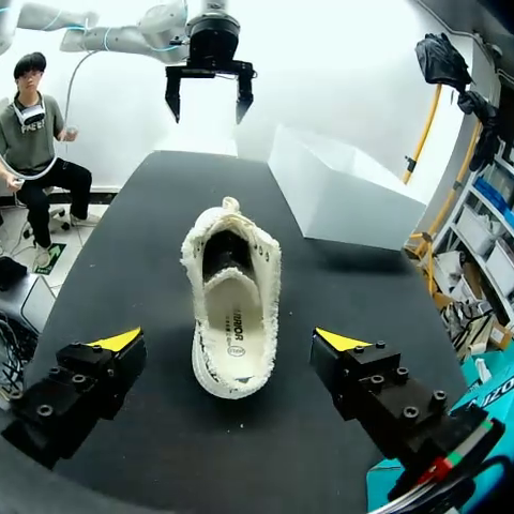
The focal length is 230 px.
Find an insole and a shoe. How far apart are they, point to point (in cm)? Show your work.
Insole: at (235, 336), depth ≈ 20.9 cm
Shoe: at (230, 257), depth ≈ 24.0 cm
Gap across the image ≈ 7.7 cm
Depth gap = 24.0 - 20.9 = 3.1 cm
Straight-line distance = √(gap across the image² + depth gap²) = √(7.7² + 3.1²) = 8.3 cm
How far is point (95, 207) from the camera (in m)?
1.58
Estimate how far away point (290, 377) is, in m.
0.21
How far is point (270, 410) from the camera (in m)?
0.18
